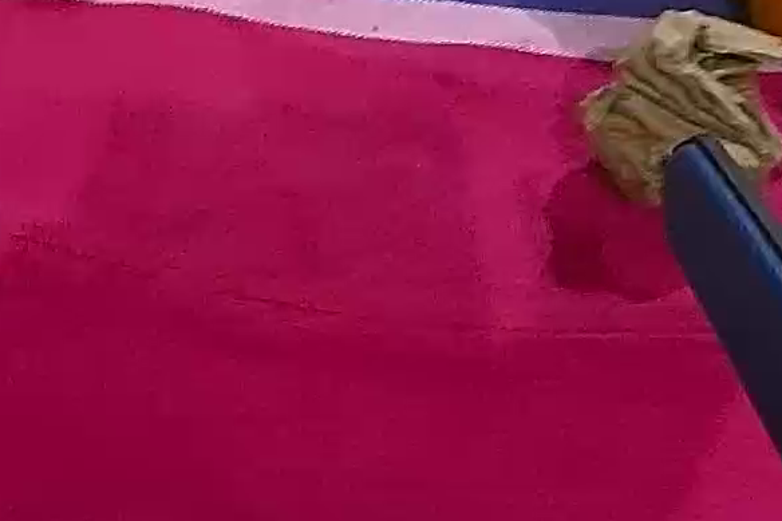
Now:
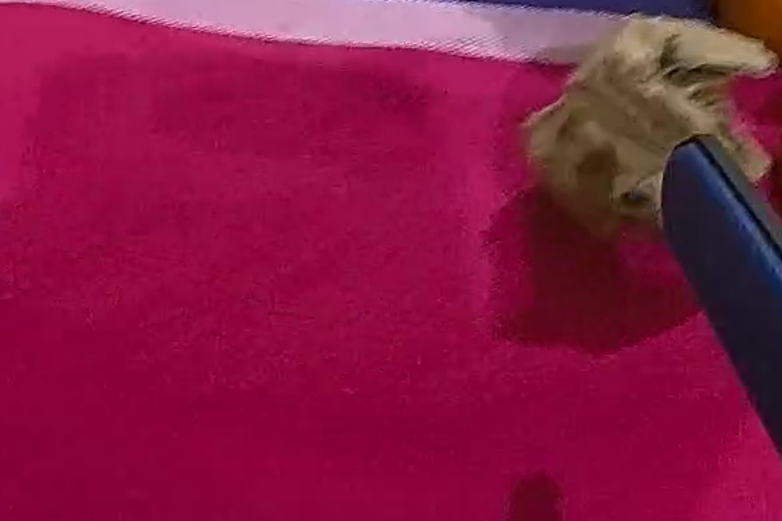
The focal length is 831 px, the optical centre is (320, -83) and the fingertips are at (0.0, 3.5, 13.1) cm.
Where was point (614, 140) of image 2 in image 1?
[653, 112]
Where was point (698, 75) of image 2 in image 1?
[725, 61]
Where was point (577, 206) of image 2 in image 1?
[625, 175]
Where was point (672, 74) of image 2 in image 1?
[703, 60]
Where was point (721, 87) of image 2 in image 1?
[746, 75]
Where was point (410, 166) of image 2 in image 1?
[479, 144]
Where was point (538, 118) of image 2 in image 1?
[591, 99]
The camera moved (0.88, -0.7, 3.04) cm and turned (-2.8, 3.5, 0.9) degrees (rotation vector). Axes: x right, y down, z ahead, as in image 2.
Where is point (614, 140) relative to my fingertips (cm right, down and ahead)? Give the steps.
Match in image 1: (653, 112)
Lens distortion: significant, but it mostly cancels in the depth
Corrected for the turn = (653, 112) rotated by (2.8, -3.5, -0.9) degrees = (595, 61)
Disparity in y = 61 - 140 = -79 px
Pixels from centre = 61 - (-83) = 144 px
Depth = (focal length · move down - pixels from centre · move ahead) / disparity = (831 · (-0.7) - 144 · 3.04) / (-79) = (-581.7 - 437.76) / (-79) = -1019.46 / (-79) = 12.9 cm
Right of the camera ≈ 4.9 cm
Down from the camera ≈ 3.7 cm
Offset = (right, down, depth) - fingertips = (4.9, 3.7, 12.9) - (0.0, 3.5, 13.1) = (4.9, 0.2, -0.2) cm
Between the fingers? maybe
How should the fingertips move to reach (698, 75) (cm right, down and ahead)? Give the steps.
Match in image 1: (725, 61)
Lens distortion: significant, but it mostly cancels in the depth
Corrected for the turn = (725, 61) rotated by (2.8, -3.5, -0.9) degrees = (663, 10)
Disparity in y = 10 - 75 = -65 px
Pixels from centre = 10 - (-83) = 93 px
Depth = (focal length · move down - pixels from centre · move ahead) / disparity = (831 · (-0.7) - 93 · 3.04) / (-65) = (-581.7 - 282.72) / (-65) = -864.42 / (-65) = 13.3 cm
Right of the camera ≈ 6.6 cm
Down from the camera ≈ 2.8 cm
Offset = (right, down, depth) - fingertips = (6.6, 2.8, 13.3) - (0.0, 3.5, 13.1) = (6.6, -0.7, 0.2) cm
Between the fingers? no
